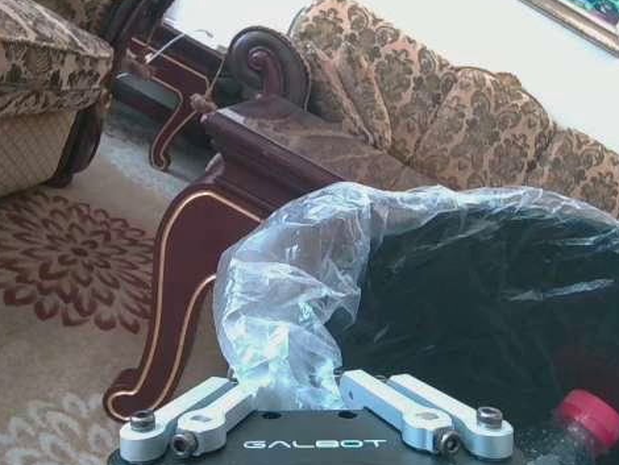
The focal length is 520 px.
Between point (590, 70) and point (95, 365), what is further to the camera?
point (590, 70)

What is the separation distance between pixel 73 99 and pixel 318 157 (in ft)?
2.08

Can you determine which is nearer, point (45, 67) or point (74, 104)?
point (45, 67)

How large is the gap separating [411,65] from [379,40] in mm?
178

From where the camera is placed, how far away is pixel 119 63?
1338 millimetres

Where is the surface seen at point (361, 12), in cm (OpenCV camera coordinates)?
(22.5, -96.7, 232.7)

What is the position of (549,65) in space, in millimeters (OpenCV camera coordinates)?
(1161, -810, 2618)

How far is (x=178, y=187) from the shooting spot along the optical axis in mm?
1943

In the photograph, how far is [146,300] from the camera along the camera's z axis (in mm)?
1134

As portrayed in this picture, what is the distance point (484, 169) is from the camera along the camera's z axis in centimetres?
242.7

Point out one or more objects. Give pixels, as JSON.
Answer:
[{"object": "red-capped bottle", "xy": [574, 451]}]

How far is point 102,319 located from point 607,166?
2.32 meters

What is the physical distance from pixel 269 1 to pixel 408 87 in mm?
828

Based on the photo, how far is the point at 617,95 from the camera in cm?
264.7

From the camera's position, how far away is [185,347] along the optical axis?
755mm

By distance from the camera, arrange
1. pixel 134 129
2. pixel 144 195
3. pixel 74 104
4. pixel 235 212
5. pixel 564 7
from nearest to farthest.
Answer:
1. pixel 235 212
2. pixel 74 104
3. pixel 144 195
4. pixel 134 129
5. pixel 564 7

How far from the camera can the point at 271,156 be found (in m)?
0.63

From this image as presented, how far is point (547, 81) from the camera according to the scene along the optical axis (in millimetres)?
2637
